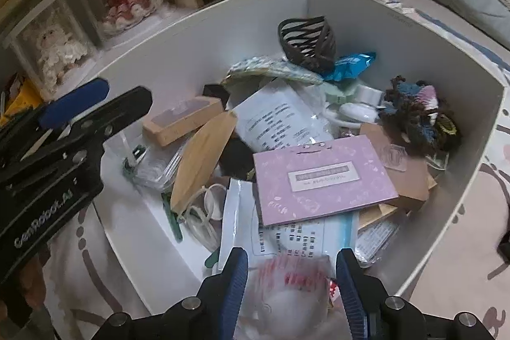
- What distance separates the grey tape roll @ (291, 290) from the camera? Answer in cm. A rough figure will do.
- Approximately 16 cm.
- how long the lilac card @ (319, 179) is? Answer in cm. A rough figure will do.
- Approximately 9 cm.
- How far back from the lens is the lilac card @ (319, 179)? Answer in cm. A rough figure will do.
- Approximately 18 cm.
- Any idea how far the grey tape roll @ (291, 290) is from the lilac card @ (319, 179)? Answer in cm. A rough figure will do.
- Approximately 8 cm.
